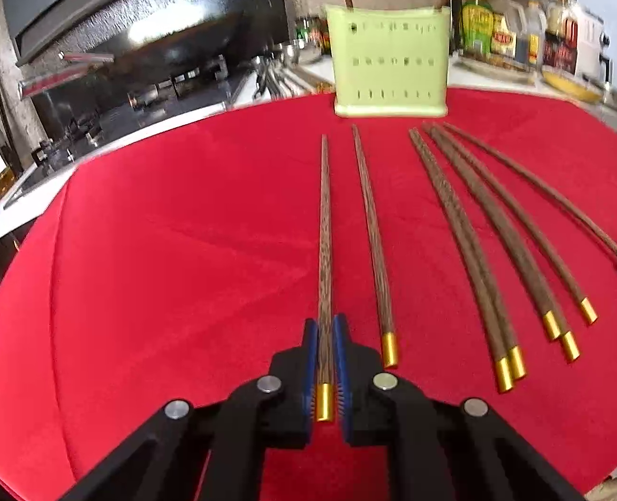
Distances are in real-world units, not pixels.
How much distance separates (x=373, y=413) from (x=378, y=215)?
0.146 m

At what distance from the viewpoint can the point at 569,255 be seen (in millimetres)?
143

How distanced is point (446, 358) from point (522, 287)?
0.226 feet

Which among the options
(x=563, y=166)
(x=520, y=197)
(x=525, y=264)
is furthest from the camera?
(x=563, y=166)

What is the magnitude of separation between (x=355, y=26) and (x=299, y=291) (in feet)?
0.908

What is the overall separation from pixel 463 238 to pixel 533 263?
50 millimetres

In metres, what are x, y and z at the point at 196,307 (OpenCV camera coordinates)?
(-0.067, 0.033, 0.162)

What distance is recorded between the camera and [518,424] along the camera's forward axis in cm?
8.9

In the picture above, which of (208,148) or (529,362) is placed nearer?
(529,362)

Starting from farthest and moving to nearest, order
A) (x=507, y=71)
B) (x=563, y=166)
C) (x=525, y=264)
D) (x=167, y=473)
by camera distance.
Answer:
(x=507, y=71) → (x=563, y=166) → (x=525, y=264) → (x=167, y=473)

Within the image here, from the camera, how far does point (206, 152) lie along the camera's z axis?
0.304 m

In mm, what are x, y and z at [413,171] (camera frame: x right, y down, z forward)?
(86, -65, 223)

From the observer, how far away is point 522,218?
168 millimetres

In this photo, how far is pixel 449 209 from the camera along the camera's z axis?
0.597ft

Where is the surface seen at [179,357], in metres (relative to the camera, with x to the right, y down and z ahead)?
(-0.071, 0.057, 0.141)

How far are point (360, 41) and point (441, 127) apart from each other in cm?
12.9

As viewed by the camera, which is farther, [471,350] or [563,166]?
[563,166]

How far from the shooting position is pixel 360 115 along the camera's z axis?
1.031ft

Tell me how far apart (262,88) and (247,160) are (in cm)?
28.4

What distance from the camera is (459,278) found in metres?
0.150

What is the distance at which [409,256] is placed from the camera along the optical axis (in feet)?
0.544

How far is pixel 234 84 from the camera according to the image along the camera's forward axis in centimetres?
51.1

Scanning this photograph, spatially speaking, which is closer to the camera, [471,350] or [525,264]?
[471,350]
